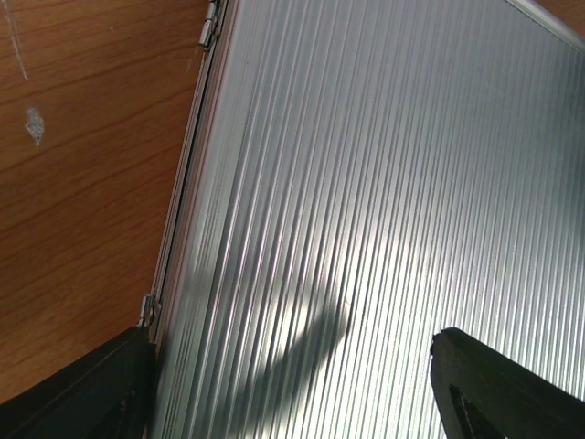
Question: Say the depth of pixel (398, 28). Report lengths in centimeters. Leave out the unit.
Answer: 12.8

Question: depth of pixel (547, 218) relative to pixel (302, 281), how much more
Report lengths in centimeters. Leave out the unit.
Answer: 5.8

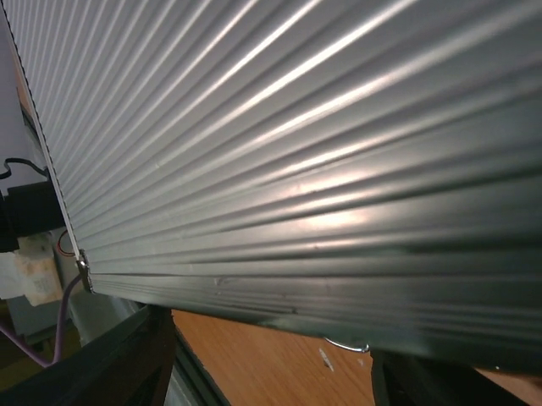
Question: Say the depth of pixel (303, 350). Report lengths in centimeters. Leave out the unit.
Answer: 14.9

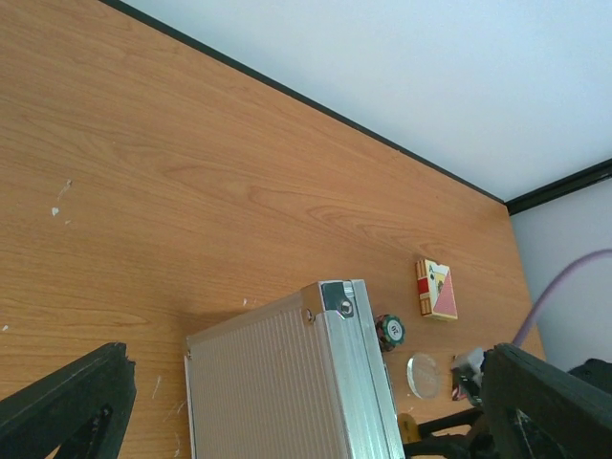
Question: Say the depth of pixel (234, 148). Report lengths in centimeters. Leave out the unit.
Answer: 49.2

